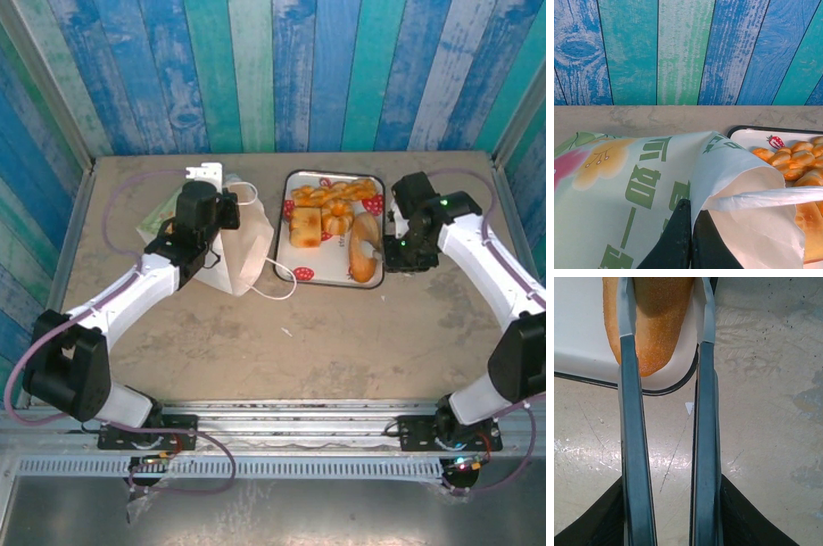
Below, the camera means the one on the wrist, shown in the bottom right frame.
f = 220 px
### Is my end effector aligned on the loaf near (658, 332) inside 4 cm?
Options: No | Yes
No

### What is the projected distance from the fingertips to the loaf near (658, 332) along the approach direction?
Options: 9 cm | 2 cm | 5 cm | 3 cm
9 cm

